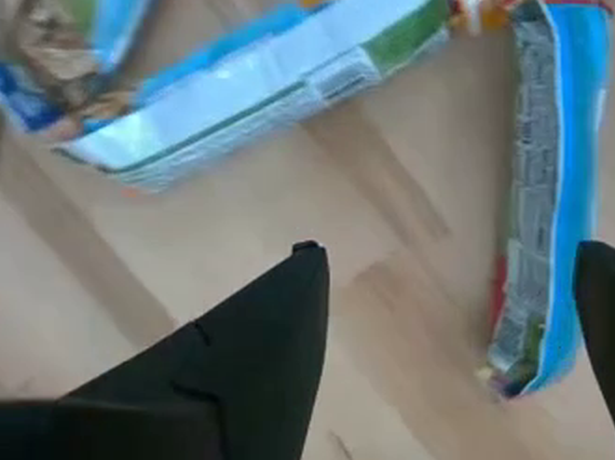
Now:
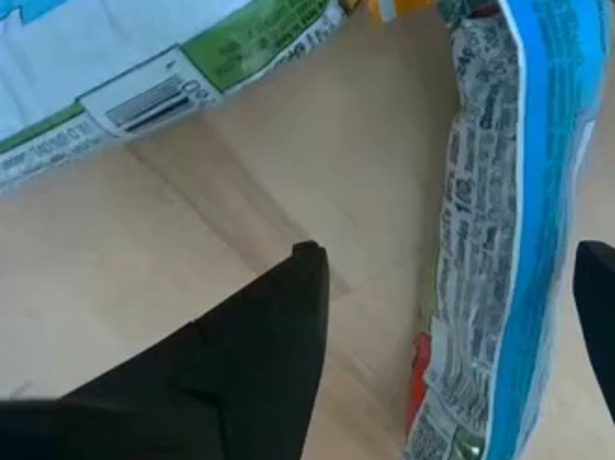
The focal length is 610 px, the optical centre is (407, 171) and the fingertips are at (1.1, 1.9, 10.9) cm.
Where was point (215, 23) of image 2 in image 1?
[381, 30]
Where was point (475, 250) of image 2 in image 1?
[536, 169]
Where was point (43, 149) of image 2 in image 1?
[279, 109]
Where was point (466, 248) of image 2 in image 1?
[531, 169]
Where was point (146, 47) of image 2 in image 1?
[343, 46]
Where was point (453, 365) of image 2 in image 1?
[524, 271]
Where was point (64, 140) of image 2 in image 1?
[292, 102]
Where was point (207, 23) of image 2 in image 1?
[377, 31]
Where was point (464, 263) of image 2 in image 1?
[530, 180]
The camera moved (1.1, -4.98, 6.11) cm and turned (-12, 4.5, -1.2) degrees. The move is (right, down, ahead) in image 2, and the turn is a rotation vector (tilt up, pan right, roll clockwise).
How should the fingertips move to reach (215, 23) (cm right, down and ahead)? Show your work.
In image 1: (381, 30)
Lens distortion: small
Without the rotation = (381, 30) rotated by (12, -4.5, 1.2) degrees = (333, -116)
Shift in y = -116 - 23 = -139 px
Pixels from centre = -116 - 171 = -287 px
Depth = (focal length * move down - pixels from centre * move ahead) / shift = (610 * (-4.98) - (-287) * 6.11) / (-139) = (-3037.8 - (-1753.57)) / (-139) = -1284.23 / (-139) = 9.2 cm
Right of the camera = (x - centre x) * depth / focal length = (215 - 407) * 9.2 / 610 = -2.9 cm
Down from the camera = (y - centre y) * depth / focal length = (23 - 171) * 9.2 / 610 = -2.2 cm
Offset = (right, down, depth) - fingertips = (-2.9, -2.2, 9.2) - (1.1, 1.9, 10.9) = (-4.0, -4.1, -1.7) cm
Would the fingertips close on that exact spot? no
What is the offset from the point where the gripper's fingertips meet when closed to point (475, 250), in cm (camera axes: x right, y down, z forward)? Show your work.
In image 1: (536, 169)
Lens distortion: small
Without the rotation = (536, 169) rotated by (12, -4.5, 1.2) degrees = (490, 42)
Shift in y = 42 - 250 = -208 px
Pixels from centre = 42 - 171 = -129 px
Depth = (focal length * move down - pixels from centre * move ahead) / shift = (610 * (-4.98) - (-129) * 6.11) / (-208) = (-3037.8 - (-788.19)) / (-208) = -2249.61 / (-208) = 10.8 cm
Right of the camera = (x - centre x) * depth / focal length = (475 - 407) * 10.8 / 610 = 1.2 cm
Down from the camera = (y - centre y) * depth / focal length = (250 - 171) * 10.8 / 610 = 1.4 cm
Offset = (right, down, depth) - fingertips = (1.2, 1.4, 10.8) - (1.1, 1.9, 10.9) = (0.1, -0.5, -0.1) cm
Would the fingertips close on that exact spot? yes
